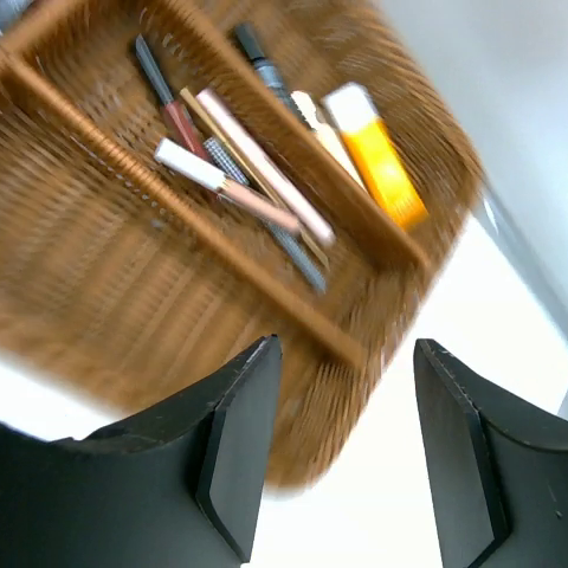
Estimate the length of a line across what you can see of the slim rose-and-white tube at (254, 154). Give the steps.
Actual size ≈ 13.2 cm
Edges: (200, 92), (331, 242)
Size in the image = √((331 − 200)² + (242 − 92)²) = 199 px
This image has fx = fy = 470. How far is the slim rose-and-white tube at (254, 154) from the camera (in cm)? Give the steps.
Depth = focal length × actual size / size in the image = 470 × 13.2 / 199 = 31.2 cm
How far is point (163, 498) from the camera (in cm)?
6.1
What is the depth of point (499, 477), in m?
0.065
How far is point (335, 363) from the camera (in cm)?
34.2
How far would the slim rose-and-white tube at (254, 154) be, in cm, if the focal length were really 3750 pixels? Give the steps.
Depth = focal length × actual size / size in the image = 3750 × 13.2 / 199 = 248.7 cm
